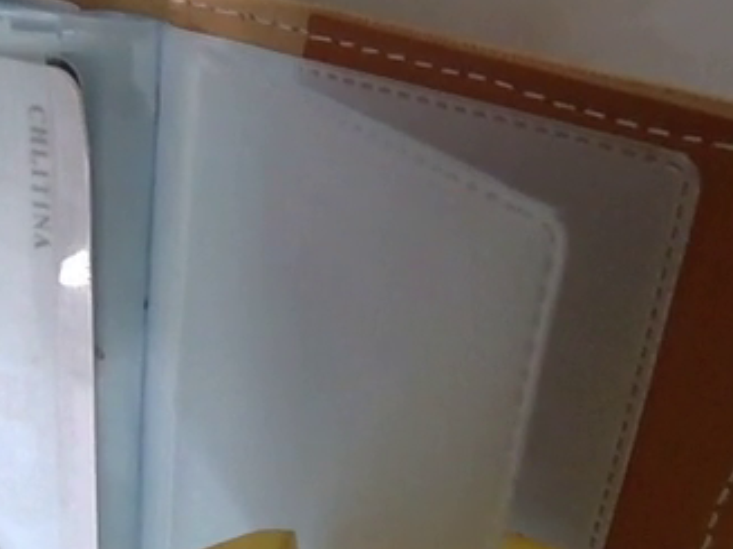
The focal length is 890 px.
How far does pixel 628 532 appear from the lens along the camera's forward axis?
115 mm

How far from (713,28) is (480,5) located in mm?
26

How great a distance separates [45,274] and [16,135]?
0.058 ft

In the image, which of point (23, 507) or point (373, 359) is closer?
point (373, 359)

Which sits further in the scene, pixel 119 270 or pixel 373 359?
pixel 119 270

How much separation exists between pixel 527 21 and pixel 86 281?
0.062m

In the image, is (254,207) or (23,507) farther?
(23,507)

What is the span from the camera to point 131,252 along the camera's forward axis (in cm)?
11.0

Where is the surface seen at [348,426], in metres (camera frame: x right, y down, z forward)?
(-0.002, 0.016, 0.094)

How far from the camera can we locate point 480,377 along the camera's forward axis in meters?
0.082

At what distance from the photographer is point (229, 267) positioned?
0.103 metres

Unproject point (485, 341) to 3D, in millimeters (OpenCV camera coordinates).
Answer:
(11, 6, 81)

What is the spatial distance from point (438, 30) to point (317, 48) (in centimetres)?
1.6

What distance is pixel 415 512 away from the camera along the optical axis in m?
0.090

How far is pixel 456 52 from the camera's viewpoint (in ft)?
0.317

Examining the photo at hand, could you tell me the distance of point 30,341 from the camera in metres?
0.114

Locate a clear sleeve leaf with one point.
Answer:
[350, 364]

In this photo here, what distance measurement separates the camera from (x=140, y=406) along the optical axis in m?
0.119
